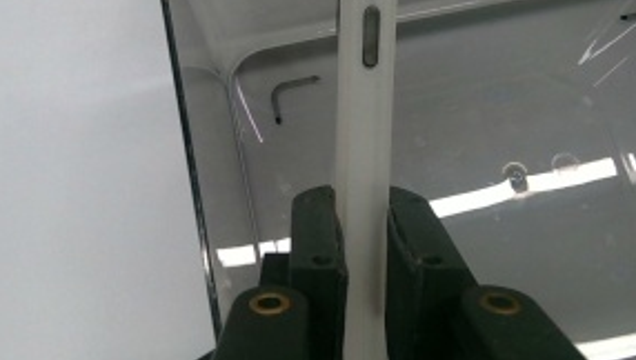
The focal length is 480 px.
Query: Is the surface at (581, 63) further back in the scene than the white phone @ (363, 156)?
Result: Yes.
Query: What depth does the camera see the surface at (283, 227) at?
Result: About 20.1 centimeters from the camera.
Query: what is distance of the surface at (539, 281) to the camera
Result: Roughly 19.6 centimeters from the viewpoint.
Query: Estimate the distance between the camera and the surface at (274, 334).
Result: 6.5 centimeters, roughly.
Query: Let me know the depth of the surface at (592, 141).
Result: About 21.2 centimeters.
